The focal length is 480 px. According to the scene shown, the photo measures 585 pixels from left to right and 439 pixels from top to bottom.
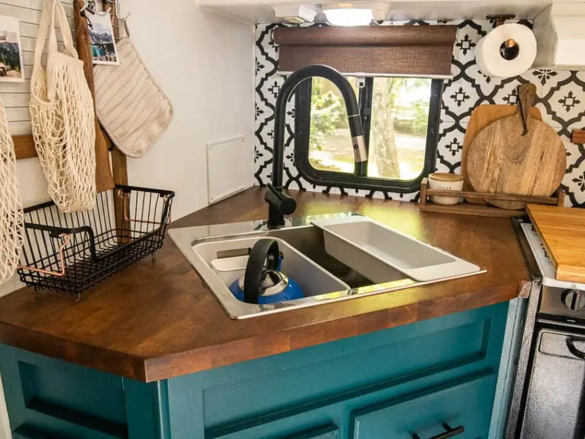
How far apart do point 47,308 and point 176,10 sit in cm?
100

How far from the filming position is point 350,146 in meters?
2.06

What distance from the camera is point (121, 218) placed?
1.38 meters

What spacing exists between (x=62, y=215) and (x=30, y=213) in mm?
106

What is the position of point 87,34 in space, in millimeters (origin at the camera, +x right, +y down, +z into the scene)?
(-489, -441, 1141)

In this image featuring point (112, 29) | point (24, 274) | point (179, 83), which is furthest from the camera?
point (179, 83)

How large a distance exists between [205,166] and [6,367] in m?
0.95

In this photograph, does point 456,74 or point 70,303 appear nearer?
point 70,303

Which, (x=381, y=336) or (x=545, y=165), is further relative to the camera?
(x=545, y=165)

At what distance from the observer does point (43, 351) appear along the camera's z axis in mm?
916

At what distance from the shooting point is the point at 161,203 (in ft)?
5.10

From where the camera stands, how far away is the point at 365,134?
2.00 metres

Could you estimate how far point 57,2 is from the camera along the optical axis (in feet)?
3.45

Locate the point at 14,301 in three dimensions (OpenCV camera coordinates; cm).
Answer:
(-60, 18, 103)

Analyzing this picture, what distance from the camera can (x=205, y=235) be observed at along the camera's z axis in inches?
58.2

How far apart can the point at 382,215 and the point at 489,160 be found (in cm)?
46

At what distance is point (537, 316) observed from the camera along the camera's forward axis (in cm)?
126

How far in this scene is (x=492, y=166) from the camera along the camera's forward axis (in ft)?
5.96

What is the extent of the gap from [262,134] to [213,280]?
112 centimetres

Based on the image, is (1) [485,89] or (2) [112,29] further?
(1) [485,89]

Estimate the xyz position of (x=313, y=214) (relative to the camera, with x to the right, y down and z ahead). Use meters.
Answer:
(0.08, -0.02, 1.77)

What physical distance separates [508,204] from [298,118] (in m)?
0.91

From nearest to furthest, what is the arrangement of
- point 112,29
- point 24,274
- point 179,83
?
point 24,274, point 112,29, point 179,83
